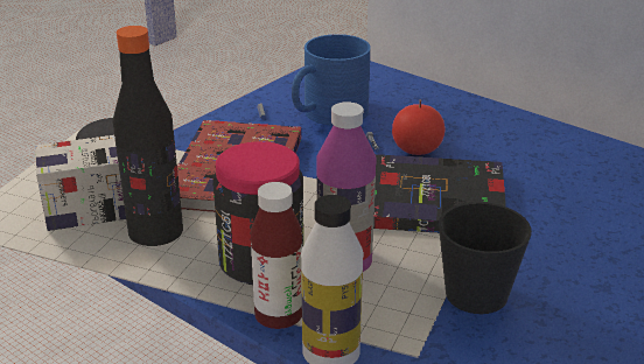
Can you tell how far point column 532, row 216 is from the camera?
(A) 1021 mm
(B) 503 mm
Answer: A
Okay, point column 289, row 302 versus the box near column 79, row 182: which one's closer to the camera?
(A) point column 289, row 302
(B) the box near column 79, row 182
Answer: A
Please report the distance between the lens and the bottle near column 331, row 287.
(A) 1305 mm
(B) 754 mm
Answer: B
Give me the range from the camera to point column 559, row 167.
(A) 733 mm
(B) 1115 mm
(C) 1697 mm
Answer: B
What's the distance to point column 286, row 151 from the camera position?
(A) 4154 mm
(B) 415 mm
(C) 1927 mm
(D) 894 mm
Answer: D
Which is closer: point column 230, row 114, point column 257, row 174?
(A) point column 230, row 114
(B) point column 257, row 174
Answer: B
